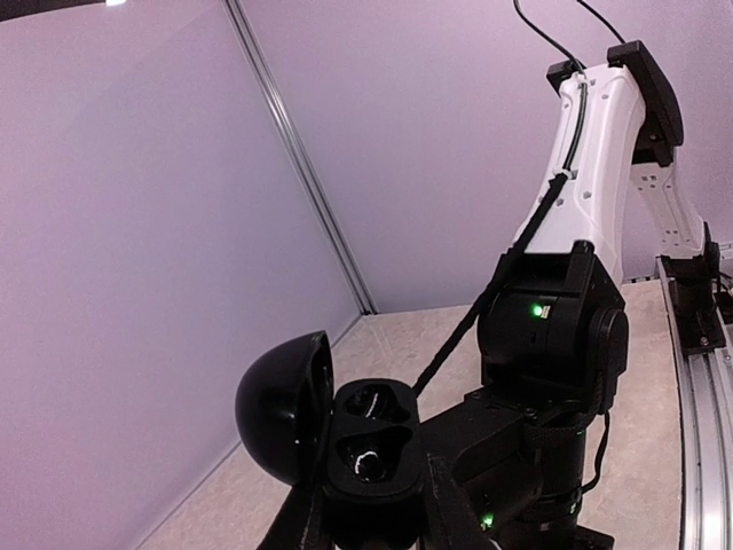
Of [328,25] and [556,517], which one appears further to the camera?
[328,25]

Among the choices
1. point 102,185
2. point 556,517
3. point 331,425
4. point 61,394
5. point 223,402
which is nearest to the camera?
point 331,425

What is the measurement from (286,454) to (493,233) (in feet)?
2.72

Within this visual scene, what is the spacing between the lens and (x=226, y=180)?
810 mm

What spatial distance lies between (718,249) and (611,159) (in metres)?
0.40

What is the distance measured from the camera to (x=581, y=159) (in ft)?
0.74

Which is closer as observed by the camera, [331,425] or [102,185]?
[331,425]

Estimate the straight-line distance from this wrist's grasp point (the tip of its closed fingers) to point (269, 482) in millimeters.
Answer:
568

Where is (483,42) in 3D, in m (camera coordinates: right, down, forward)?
(0.218, -0.437, 0.654)

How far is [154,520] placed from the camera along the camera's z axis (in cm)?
55.4

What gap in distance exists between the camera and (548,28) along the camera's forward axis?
0.58m

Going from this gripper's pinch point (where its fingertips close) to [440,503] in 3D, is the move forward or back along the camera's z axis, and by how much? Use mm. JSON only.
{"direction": "back", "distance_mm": 27}

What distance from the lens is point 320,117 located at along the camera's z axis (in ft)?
2.99

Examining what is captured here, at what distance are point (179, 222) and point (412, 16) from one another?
2.007ft

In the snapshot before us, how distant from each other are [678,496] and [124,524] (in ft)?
2.59

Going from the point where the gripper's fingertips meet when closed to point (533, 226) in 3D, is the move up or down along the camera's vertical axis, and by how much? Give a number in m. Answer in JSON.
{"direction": "up", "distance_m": 0.080}

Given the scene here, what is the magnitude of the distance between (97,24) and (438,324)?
3.105 ft

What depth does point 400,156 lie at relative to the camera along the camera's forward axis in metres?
0.86

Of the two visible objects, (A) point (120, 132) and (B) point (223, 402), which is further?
(B) point (223, 402)

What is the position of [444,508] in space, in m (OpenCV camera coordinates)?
(0.014, 0.043, 0.066)

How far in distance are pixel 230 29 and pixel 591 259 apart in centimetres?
100.9

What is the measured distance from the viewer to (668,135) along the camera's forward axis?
26.9 centimetres

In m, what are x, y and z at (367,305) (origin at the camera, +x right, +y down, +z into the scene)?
(-0.001, 0.081, 1.111)

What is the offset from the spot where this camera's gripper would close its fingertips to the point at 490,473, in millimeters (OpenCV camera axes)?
(58, 45, 79)

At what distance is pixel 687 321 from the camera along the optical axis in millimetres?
465

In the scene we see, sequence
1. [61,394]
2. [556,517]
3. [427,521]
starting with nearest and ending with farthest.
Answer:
[427,521], [556,517], [61,394]

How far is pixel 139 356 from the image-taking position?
61.3 centimetres
